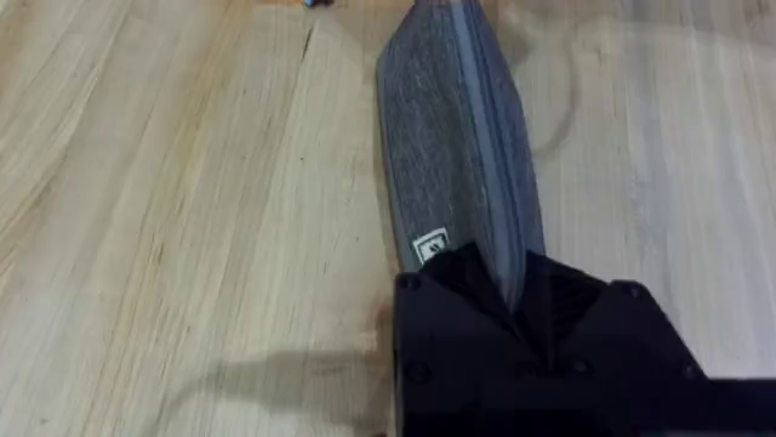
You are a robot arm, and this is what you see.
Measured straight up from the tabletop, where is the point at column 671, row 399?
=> 169 mm
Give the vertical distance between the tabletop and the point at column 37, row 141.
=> 0 mm
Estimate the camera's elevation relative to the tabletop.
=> 255 mm
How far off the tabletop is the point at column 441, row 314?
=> 138 mm
